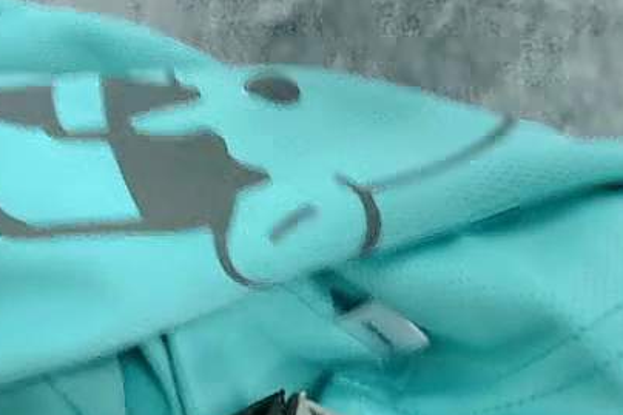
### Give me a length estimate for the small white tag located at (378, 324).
approximately 15 mm

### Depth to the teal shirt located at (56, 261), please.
approximately 125 mm

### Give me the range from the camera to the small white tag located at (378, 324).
approximately 137 mm

